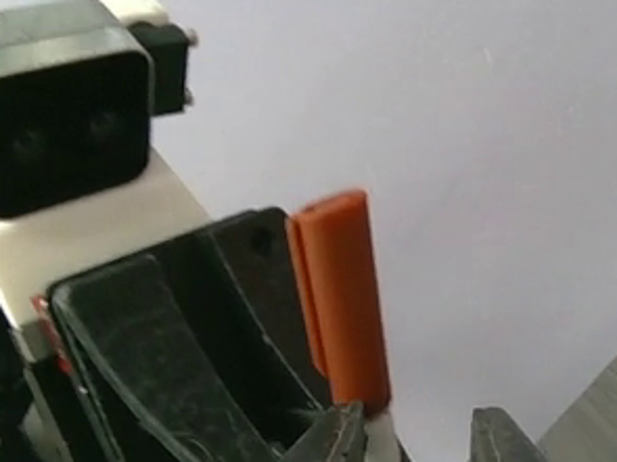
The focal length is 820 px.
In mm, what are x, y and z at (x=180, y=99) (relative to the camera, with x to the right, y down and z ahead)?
(-33, -34, 231)

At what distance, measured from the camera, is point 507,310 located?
76.1 cm

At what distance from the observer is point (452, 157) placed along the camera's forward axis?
73.0 centimetres

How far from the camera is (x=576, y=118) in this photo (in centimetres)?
72.4

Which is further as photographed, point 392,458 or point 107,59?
point 107,59

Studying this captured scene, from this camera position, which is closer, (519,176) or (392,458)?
(392,458)

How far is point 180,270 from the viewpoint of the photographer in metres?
0.208

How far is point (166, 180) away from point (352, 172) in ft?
1.668

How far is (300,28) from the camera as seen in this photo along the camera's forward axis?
0.706m

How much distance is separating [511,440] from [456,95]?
24.75 inches

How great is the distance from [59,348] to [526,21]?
0.601m

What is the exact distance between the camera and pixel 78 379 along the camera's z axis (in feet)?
0.641

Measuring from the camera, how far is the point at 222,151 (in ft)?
2.384

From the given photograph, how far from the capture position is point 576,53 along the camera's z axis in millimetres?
712

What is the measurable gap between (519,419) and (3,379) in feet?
2.027

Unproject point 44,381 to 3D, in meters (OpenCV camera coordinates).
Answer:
(-0.061, 0.036, 0.201)

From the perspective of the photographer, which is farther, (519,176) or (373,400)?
(519,176)

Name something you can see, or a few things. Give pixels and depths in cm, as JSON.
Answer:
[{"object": "capped pen", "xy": [341, 304], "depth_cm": 14.1}]
